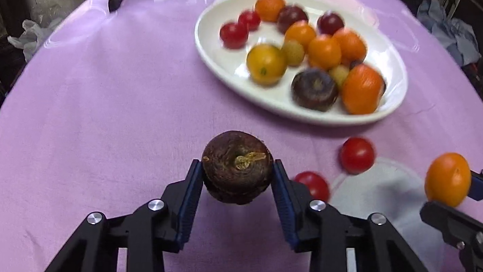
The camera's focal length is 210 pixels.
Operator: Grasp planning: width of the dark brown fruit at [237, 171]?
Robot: 39 mm
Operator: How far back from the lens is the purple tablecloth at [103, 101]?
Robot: 182 mm
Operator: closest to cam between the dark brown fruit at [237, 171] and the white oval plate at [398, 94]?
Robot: the dark brown fruit
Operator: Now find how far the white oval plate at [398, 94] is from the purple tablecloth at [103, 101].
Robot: 299 mm
